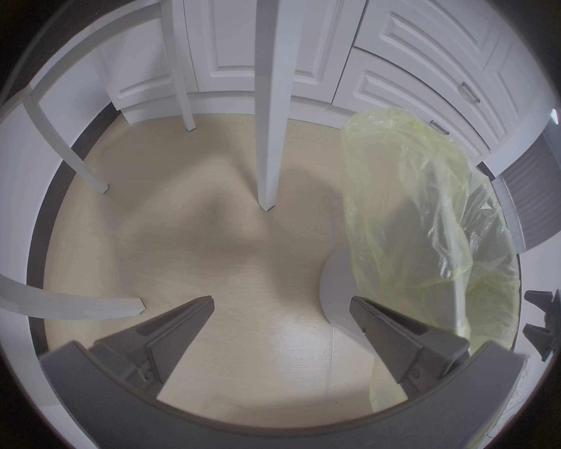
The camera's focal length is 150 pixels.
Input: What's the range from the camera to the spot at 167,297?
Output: about 22.1 centimetres
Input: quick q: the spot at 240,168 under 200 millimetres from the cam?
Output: no
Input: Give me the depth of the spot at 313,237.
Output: about 29.6 centimetres
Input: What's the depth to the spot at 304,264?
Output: about 27.3 centimetres
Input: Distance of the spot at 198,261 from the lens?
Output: about 25.3 centimetres
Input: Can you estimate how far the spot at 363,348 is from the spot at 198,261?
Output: about 36.0 centimetres
